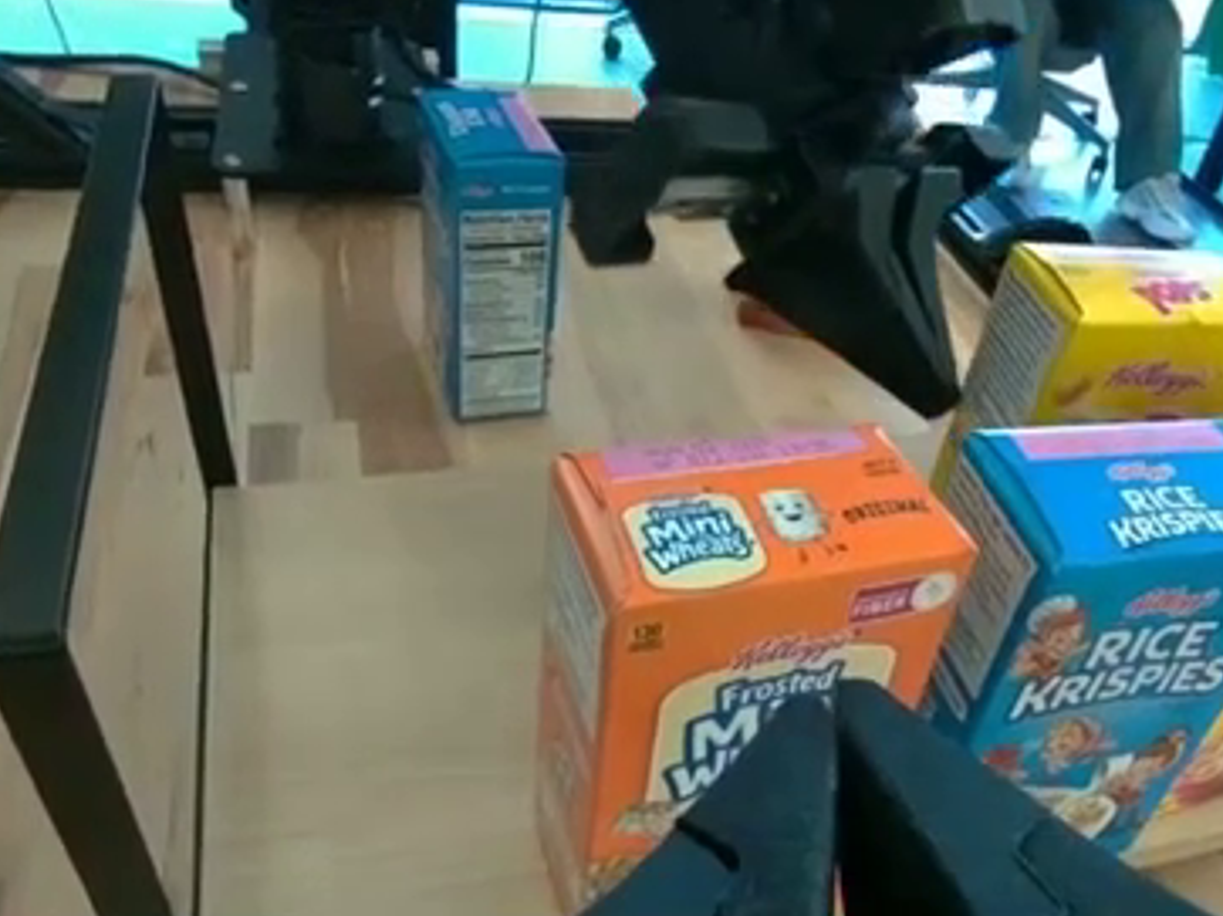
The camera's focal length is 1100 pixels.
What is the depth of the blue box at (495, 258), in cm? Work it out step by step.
Actual span: about 13.3 cm
Endpoints: (490, 94), (500, 415)
Apparent span = sqrt((500 - 490)^2 + (415 - 94)^2) = 321 px
Depth = focal length * actual span / apparent span = 1100 * 13.3 / 321 = 45.6 cm
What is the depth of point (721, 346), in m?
0.570
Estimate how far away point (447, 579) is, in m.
0.353
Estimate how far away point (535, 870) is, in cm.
28.1
